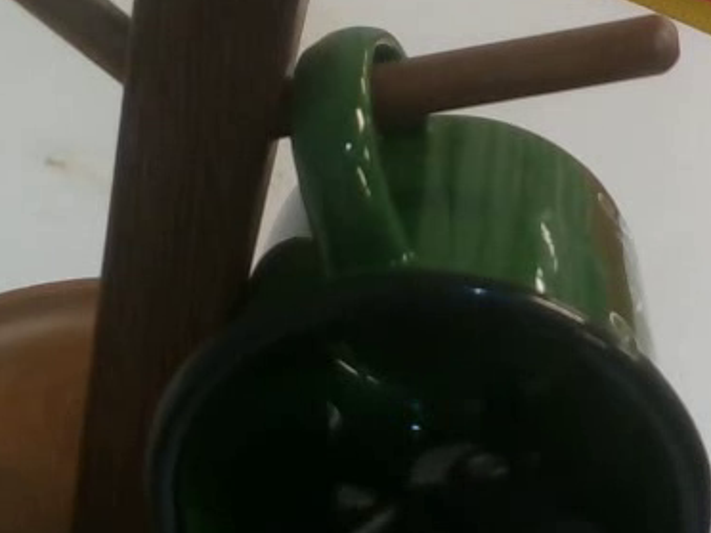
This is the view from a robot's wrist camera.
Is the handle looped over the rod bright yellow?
No, the handle looped over the rod is green.

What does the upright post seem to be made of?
It seems to be made of dark brown wood.

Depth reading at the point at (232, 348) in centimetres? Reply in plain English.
Looks like 17.2 centimetres.

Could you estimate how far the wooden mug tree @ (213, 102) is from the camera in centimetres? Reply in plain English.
Close to 17.5 centimetres.

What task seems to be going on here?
It looks like a mug is being hung on a wooden stand or taken off it.

